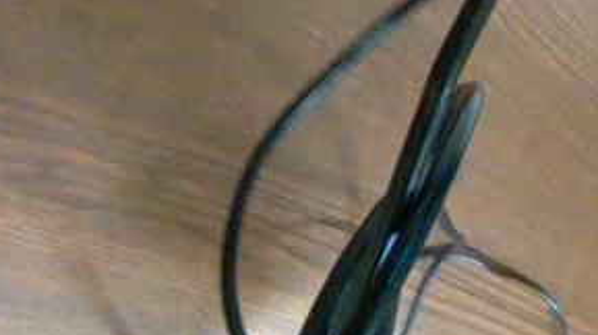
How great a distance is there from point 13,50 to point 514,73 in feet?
0.88

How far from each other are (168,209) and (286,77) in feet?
0.26

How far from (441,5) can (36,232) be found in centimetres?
22.4

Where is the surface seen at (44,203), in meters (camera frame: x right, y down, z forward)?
(-0.092, 0.014, 0.257)

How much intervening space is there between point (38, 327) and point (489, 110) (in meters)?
0.26

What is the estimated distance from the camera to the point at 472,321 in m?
0.41

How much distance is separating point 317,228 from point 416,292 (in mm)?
83

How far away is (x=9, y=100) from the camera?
246 millimetres

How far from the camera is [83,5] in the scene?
10.03 inches

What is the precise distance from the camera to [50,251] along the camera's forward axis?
260 mm

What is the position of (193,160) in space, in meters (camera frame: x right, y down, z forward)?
(-0.042, -0.003, 0.287)

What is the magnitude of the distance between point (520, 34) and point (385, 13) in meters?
0.11

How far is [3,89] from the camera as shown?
0.24 m

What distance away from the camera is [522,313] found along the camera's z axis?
43.2cm

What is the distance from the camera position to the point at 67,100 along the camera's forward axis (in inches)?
10.09

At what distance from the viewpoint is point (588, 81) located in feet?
1.43

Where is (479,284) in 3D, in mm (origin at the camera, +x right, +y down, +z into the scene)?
(112, 72, 402)

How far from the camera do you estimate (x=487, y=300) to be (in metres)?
0.41
